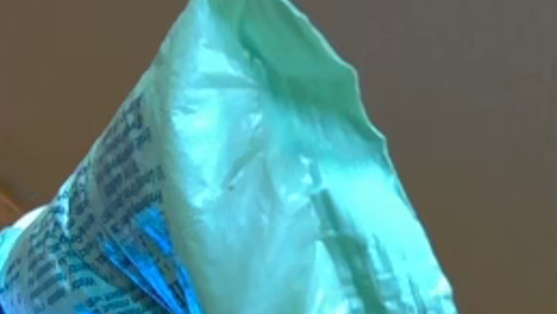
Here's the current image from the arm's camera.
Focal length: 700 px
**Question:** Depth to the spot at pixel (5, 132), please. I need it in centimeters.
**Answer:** 30.0 centimeters

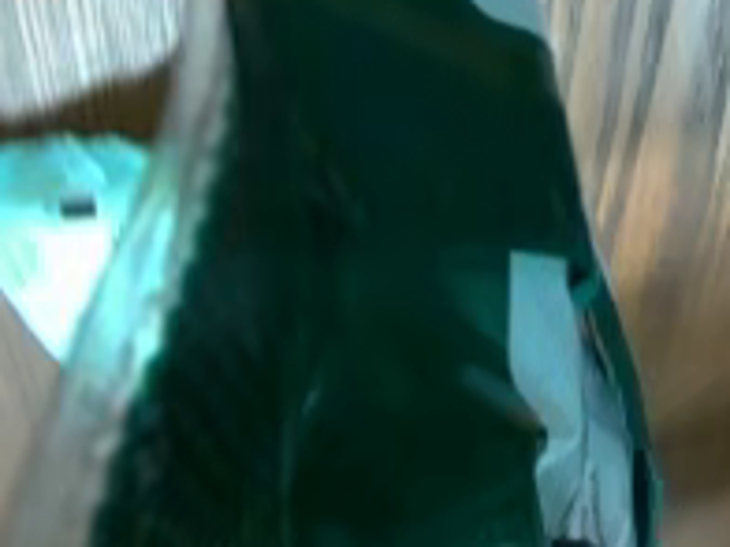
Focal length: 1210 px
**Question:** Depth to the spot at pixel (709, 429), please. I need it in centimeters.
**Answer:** 44.8 centimeters

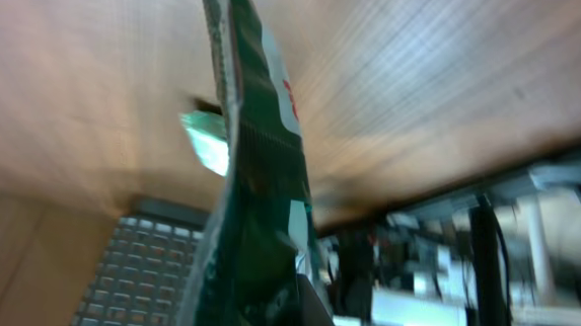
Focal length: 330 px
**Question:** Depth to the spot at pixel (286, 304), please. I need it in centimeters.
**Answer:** 7.5 centimeters

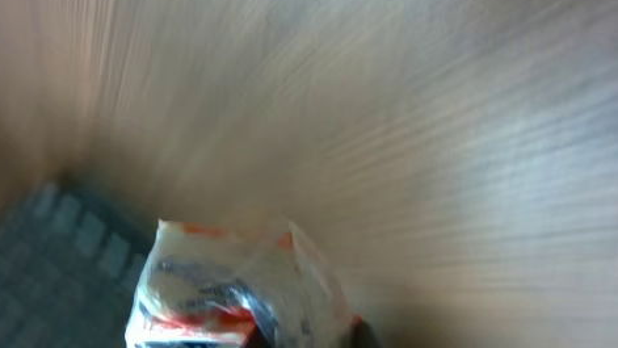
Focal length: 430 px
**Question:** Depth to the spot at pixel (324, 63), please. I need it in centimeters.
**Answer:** 17.1 centimeters

